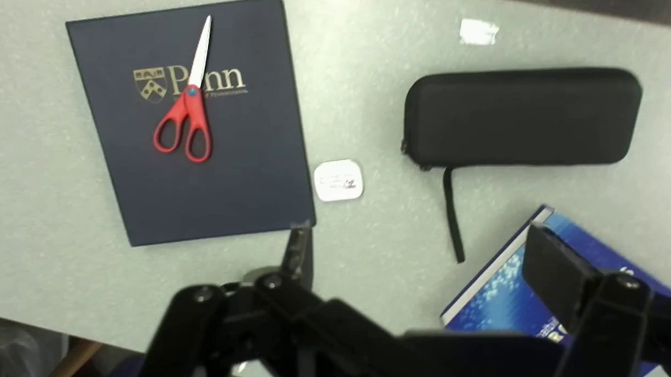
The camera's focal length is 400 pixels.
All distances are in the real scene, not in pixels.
Straight-line distance, the spot at pixel column 48, row 95 to the spot at pixel column 194, row 65: 22.6 cm.
Straight-line distance, the spot at pixel column 3, row 280 to the spot at pixel column 238, row 348: 75.8 cm.
Straight-line distance, the spot at pixel column 376, row 18 to the spot at pixel column 445, row 295: 36.9 cm.
Between the spot at pixel column 238, row 348 and the spot at pixel column 48, row 95, the one that lies farther from the camera is the spot at pixel column 48, row 95.
In camera coordinates, the spot at pixel column 445, row 295 has a depth of 55.1 cm.
Comparing the spot at pixel column 3, row 280 and the spot at pixel column 194, row 65, the more distant object is the spot at pixel column 3, row 280.
Relative to the camera, the spot at pixel column 560, row 282 sits at a depth of 13.4 cm.
The camera depth at the spot at pixel column 376, row 18 is 45.9 cm.
